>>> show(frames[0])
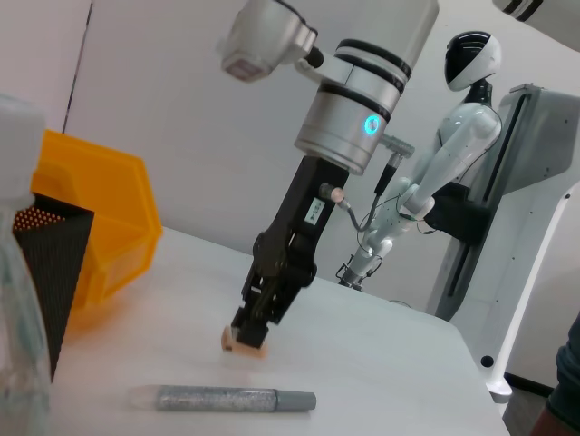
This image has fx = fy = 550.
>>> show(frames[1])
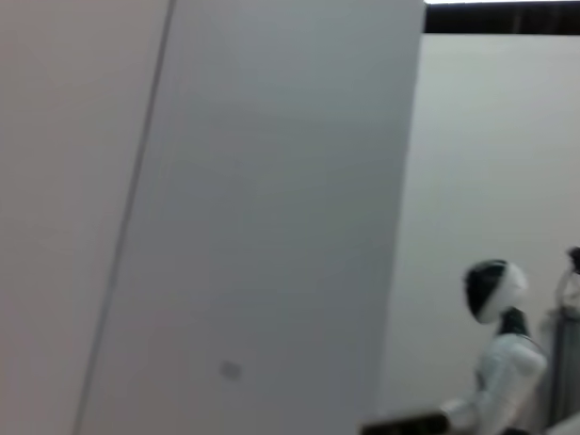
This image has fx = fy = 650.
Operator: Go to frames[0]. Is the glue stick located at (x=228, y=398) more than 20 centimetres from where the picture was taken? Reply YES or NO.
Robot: YES
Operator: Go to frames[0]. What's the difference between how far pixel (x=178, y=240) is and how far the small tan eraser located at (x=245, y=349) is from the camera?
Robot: Around 29.4 centimetres
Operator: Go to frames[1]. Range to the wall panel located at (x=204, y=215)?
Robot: Around 93.6 centimetres
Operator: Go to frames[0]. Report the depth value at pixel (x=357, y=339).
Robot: Around 56.6 centimetres
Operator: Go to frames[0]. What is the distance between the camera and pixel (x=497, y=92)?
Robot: Around 235.0 centimetres
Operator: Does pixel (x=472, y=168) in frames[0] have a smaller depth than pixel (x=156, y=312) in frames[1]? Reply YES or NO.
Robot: NO
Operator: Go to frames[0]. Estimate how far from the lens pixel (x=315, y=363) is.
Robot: Around 47.7 centimetres
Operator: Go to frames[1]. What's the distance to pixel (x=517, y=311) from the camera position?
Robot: Around 208.5 centimetres
